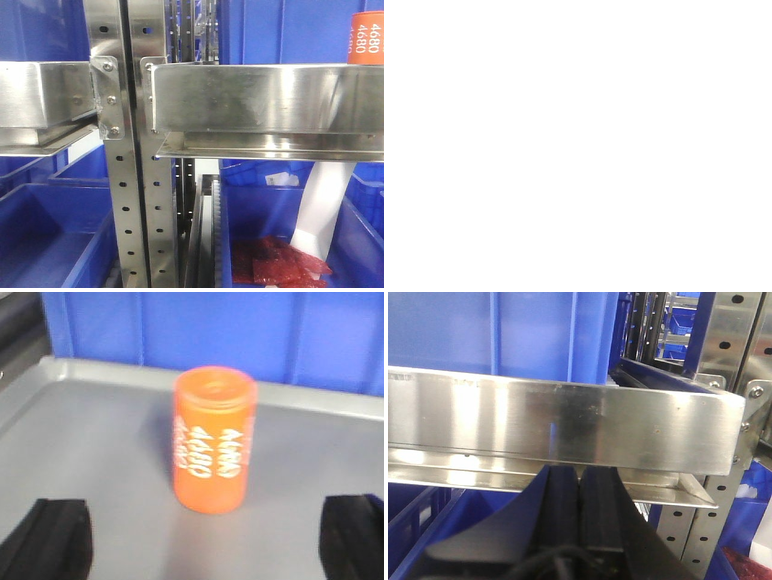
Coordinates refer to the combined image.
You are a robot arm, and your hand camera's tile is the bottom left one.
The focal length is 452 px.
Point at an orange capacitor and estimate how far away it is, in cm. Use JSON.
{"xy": [214, 440], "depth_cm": 24.9}
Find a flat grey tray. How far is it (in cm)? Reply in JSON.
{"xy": [73, 426], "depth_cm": 35.4}
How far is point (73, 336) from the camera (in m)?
0.420
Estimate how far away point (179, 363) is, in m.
0.412
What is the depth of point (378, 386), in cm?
38.6
